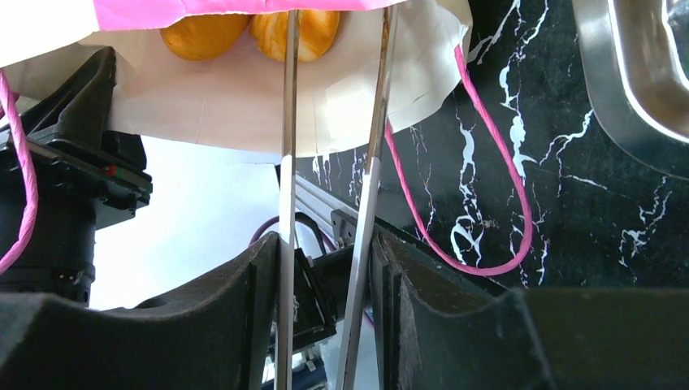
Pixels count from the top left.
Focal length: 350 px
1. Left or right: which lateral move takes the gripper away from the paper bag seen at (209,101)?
right
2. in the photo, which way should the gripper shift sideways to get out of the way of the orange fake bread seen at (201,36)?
right
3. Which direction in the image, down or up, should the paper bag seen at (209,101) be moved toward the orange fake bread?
up
